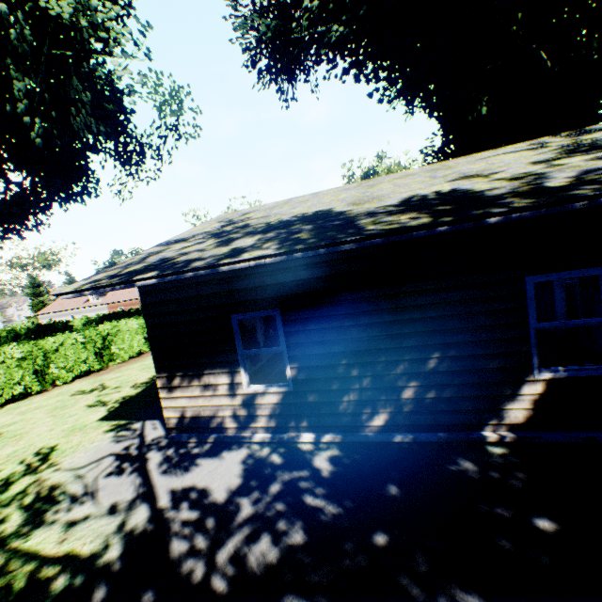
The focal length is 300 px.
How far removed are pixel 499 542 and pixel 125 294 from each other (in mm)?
52082

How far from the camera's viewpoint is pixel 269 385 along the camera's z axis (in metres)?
5.97

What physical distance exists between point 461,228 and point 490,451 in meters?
3.65

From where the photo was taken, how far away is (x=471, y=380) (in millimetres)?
4938

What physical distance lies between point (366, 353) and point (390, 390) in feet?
2.58

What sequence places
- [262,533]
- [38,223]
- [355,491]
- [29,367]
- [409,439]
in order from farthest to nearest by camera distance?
1. [38,223]
2. [29,367]
3. [409,439]
4. [355,491]
5. [262,533]

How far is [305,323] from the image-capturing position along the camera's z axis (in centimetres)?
557

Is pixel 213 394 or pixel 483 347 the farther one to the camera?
pixel 213 394

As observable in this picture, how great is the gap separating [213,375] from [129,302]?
1813 inches

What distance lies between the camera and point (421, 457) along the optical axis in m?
4.90

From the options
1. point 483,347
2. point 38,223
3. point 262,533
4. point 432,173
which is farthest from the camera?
point 38,223

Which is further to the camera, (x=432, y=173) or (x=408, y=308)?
(x=432, y=173)

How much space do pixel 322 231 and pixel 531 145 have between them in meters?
7.17

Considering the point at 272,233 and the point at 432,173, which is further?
the point at 432,173

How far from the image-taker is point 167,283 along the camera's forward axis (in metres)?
6.24

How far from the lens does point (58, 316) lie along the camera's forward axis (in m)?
49.6

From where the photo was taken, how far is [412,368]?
5.16m

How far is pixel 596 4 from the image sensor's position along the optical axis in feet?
41.7

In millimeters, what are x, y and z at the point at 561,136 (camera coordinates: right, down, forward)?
(6865, -4333, 7945)

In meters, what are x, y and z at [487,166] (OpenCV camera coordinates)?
(3.97, -2.85, 6.39)

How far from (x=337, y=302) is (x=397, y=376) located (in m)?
1.66

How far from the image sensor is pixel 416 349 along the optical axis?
16.8 feet

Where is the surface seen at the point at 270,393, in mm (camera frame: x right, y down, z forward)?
(-604, 1830, 5945)
